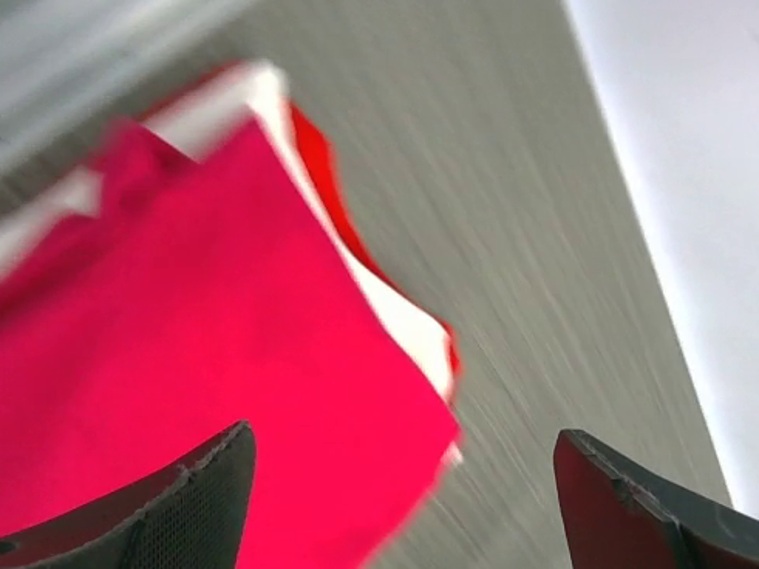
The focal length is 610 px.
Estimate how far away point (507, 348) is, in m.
0.447
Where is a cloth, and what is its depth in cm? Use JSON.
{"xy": [180, 313], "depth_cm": 24.5}
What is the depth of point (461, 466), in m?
0.445
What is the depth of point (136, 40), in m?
0.266
